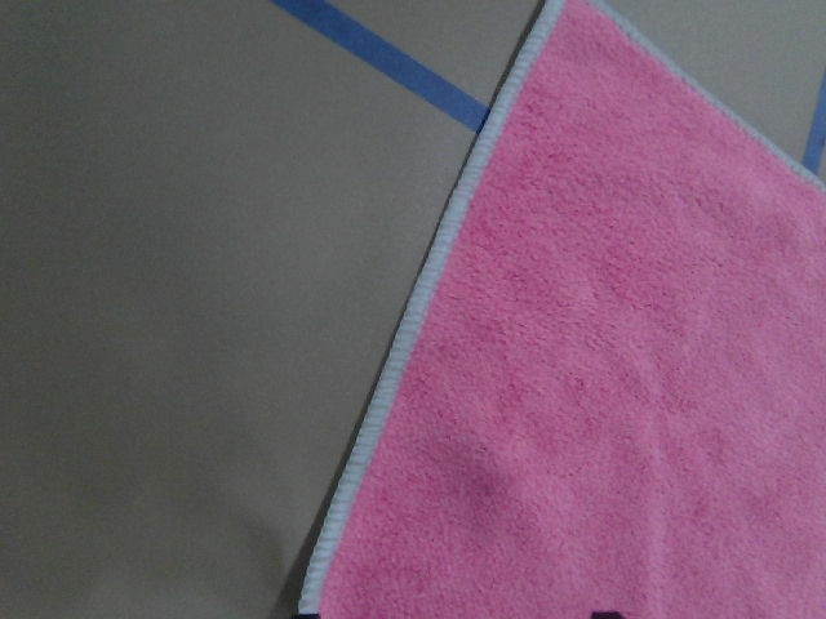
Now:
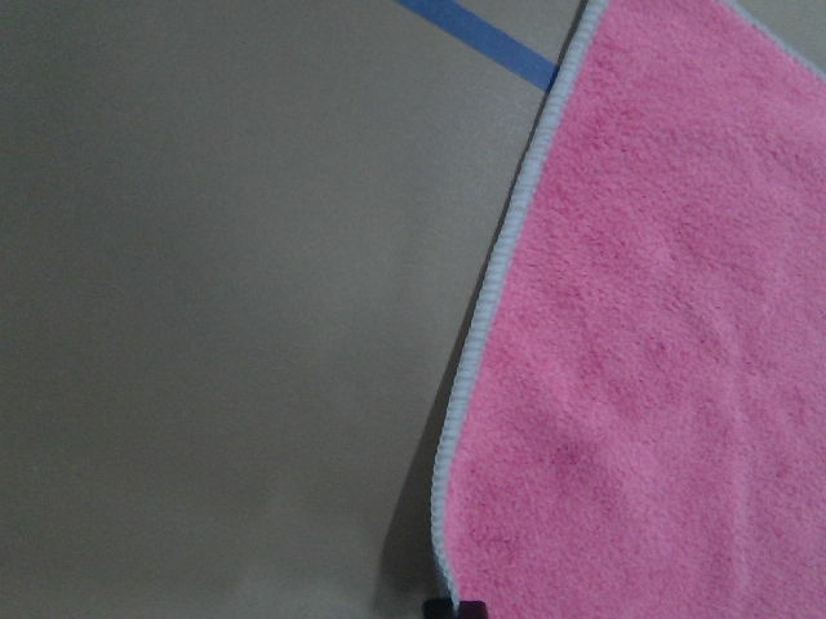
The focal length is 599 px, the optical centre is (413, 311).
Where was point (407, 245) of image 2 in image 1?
[330, 274]
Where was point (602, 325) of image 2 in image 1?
[522, 359]
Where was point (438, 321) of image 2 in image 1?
[358, 350]
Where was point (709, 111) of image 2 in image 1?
[635, 158]
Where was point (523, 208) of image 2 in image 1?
[448, 243]
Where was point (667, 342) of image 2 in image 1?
[587, 378]
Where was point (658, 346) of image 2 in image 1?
[578, 382]
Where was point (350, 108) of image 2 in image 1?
[280, 140]
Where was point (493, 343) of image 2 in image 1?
[411, 373]
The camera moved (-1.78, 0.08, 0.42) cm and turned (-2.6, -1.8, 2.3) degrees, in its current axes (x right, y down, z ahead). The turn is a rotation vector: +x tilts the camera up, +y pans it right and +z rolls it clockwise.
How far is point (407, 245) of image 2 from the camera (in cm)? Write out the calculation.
In image 1: (330, 274)
Lens distortion: small
Without the rotation = (330, 274) rotated by (2.6, 1.8, -2.3) degrees = (347, 250)
Shift in x = 347 - 407 = -60 px
Pixels from centre = 347 - 413 = -66 px
Depth = (focal length × move right - pixels from centre × move ahead) / shift = (599 × (-1.78) - (-66) × 0.42) / (-60) = (-1066.22 - (-27.72)) / (-60) = -1038.5 / (-60) = 17.3 cm
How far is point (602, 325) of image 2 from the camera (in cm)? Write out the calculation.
In image 1: (522, 359)
Lens distortion: small
Without the rotation = (522, 359) rotated by (2.6, 1.8, -2.3) degrees = (543, 327)
Shift in x = 543 - 602 = -59 px
Pixels from centre = 543 - 413 = 130 px
Depth = (focal length × move right - pixels from centre × move ahead) / shift = (599 × (-1.78) - 130 × 0.42) / (-59) = (-1066.22 - 54.6) / (-59) = -1120.82 / (-59) = 19.0 cm
